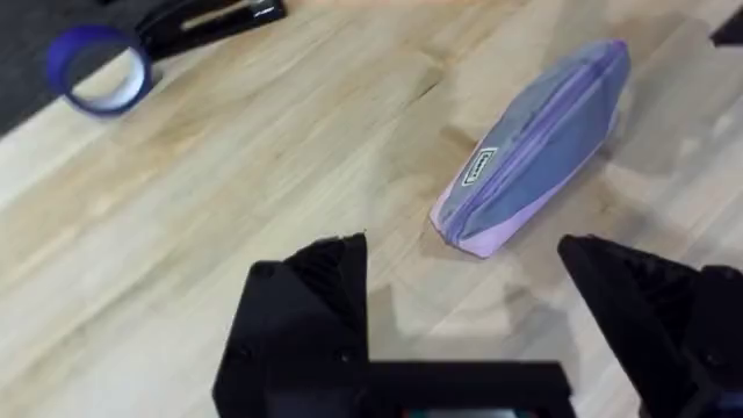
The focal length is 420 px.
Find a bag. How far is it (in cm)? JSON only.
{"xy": [534, 146], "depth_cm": 31.6}
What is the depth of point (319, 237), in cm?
41.4
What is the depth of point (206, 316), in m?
0.400
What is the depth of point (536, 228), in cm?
39.3
